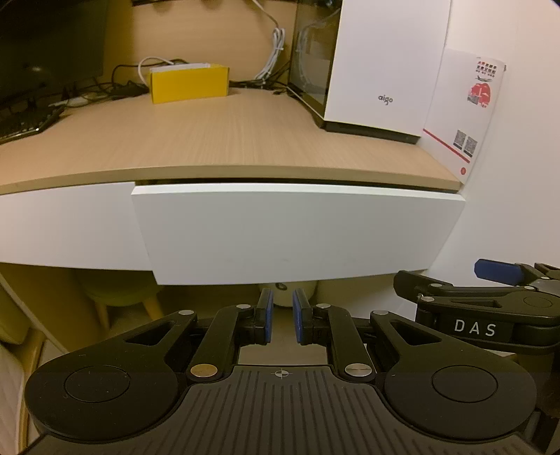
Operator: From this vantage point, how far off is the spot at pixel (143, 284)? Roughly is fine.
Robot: roughly 68 centimetres
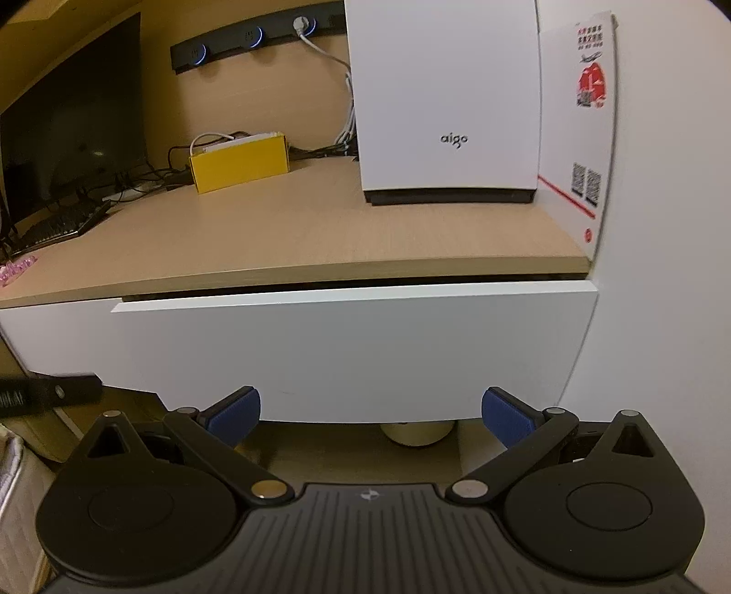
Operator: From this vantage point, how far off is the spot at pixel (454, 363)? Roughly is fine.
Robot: roughly 32 centimetres
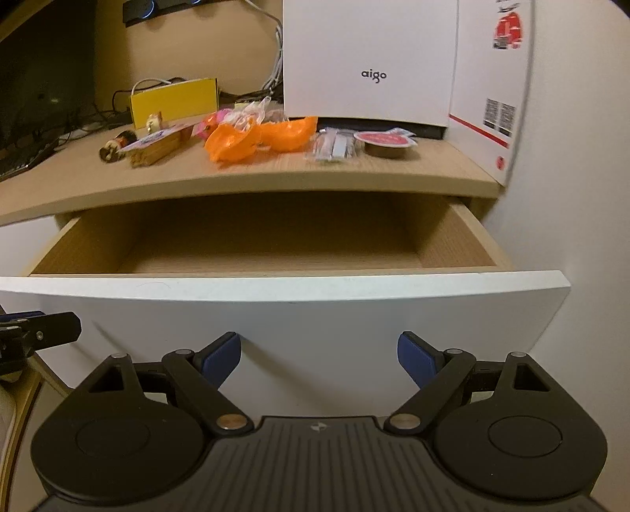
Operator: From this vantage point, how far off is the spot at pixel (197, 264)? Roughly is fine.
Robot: roughly 32 centimetres
